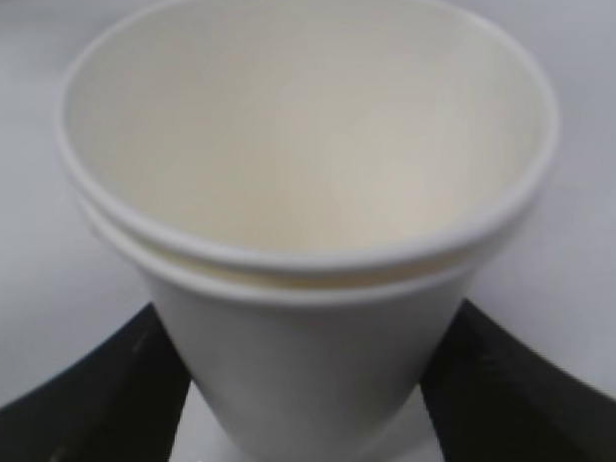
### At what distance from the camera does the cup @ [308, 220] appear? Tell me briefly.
136 millimeters or so.

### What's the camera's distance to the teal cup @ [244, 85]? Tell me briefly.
I can't see the teal cup here.

